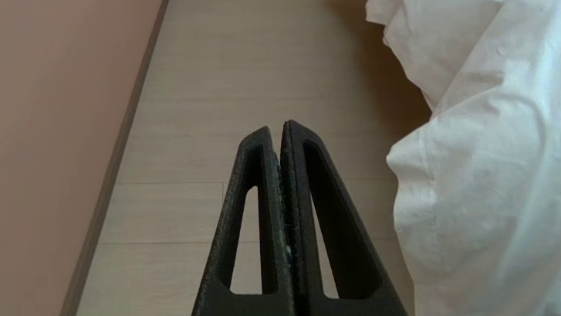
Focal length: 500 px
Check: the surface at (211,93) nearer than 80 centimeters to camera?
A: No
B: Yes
A
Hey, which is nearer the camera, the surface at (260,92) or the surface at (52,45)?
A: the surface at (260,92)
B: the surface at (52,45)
B
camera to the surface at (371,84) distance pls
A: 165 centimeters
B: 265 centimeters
A
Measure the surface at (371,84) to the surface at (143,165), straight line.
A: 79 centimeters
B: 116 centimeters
A
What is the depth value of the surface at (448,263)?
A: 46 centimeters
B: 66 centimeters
B
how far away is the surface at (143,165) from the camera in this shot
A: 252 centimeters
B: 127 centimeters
B
